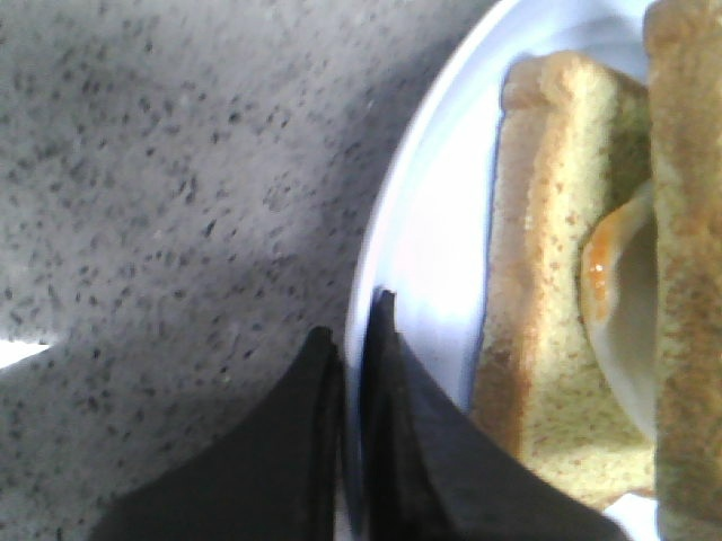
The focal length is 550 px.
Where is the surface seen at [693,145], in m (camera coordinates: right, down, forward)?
(0.066, -0.020, 0.112)

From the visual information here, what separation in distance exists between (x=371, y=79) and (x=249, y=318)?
0.070 metres

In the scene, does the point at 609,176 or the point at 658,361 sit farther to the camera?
the point at 609,176

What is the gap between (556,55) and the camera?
0.454 ft

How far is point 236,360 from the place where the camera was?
0.445 feet

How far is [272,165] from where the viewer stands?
0.453 feet

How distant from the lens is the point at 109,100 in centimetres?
12.4

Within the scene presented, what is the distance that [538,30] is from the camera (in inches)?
5.92

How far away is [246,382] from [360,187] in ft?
0.188

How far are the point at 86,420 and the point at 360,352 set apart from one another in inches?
2.53

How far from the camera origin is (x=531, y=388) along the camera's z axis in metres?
0.131

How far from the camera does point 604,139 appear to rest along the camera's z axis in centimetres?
13.9

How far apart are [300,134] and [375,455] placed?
8.0 cm

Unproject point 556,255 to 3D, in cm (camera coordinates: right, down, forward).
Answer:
(4.6, 0.2, 13.2)

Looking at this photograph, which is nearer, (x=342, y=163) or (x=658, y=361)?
(x=658, y=361)

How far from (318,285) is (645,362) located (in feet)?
0.265

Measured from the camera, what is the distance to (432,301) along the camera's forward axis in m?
0.146

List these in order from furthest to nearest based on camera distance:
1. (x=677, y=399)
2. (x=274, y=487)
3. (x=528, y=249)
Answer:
(x=528, y=249) > (x=677, y=399) > (x=274, y=487)

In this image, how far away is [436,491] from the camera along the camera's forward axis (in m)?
0.064

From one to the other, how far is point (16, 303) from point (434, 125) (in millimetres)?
103

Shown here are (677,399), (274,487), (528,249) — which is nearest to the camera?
(274,487)

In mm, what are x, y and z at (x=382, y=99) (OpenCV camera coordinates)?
(6, -39, 148)

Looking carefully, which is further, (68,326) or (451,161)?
(451,161)
